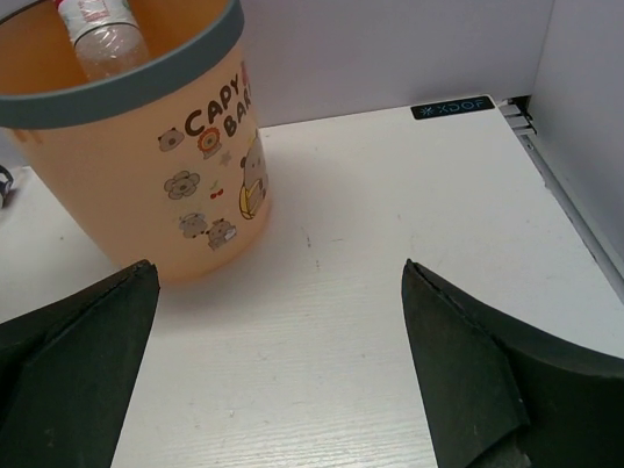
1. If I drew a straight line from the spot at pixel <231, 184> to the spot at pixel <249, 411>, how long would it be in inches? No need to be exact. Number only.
8
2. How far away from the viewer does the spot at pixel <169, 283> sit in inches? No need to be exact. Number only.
19
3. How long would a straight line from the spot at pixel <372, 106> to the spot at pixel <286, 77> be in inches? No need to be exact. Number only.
5
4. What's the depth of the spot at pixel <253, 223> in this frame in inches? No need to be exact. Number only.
20
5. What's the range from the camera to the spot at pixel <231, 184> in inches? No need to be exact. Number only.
17
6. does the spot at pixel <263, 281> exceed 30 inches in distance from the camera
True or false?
false
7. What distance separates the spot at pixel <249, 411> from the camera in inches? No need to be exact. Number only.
15
